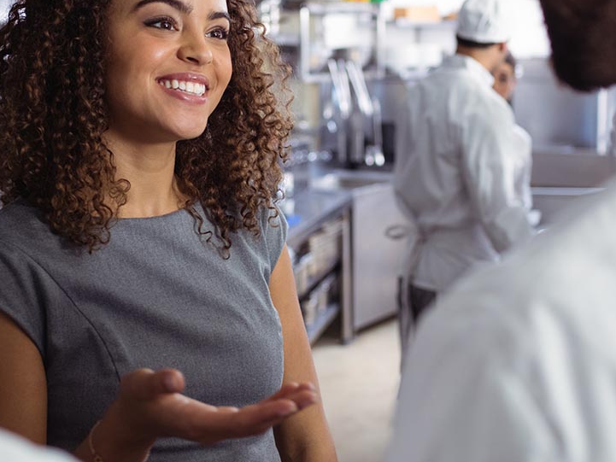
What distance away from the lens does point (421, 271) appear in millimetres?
3089

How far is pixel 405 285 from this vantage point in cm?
322

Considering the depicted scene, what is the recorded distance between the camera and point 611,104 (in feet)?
17.6

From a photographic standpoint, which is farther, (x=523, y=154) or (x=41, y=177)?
(x=523, y=154)

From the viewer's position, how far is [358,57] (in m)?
5.70

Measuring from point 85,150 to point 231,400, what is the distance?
0.43 m

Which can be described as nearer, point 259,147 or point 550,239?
point 550,239

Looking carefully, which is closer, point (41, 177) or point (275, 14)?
point (41, 177)

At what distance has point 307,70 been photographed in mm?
5180

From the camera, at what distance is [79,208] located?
1171 millimetres

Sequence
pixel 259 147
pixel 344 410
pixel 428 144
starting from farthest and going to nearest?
pixel 344 410 → pixel 428 144 → pixel 259 147

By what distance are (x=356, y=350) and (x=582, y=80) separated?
151 inches

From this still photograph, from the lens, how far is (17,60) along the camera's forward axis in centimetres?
129

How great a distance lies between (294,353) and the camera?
1.37 m

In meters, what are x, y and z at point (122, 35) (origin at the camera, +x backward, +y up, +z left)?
(-1.26, 0.30, 0.29)

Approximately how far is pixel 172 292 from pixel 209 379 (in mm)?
136

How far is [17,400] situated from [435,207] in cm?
214

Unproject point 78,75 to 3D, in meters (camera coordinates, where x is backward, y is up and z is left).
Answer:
(-1.24, 0.24, 0.35)

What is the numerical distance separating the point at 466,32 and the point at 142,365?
234 cm

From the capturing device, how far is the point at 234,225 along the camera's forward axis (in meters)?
1.32

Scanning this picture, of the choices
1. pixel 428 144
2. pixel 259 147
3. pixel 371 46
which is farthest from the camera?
pixel 371 46

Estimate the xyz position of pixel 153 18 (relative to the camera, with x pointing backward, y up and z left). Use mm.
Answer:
(-1259, 330, 240)

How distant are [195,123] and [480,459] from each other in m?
0.86
